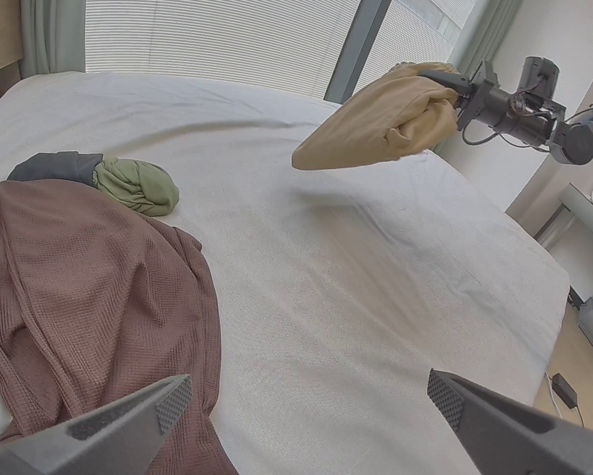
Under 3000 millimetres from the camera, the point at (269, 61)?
Yes
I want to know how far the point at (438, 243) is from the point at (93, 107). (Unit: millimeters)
904 millimetres
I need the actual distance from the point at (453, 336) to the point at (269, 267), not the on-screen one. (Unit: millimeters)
290 millimetres
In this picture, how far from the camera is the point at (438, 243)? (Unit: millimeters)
507 millimetres
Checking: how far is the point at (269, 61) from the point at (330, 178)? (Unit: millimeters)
1050 millimetres
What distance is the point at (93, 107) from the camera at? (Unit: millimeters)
505 millimetres
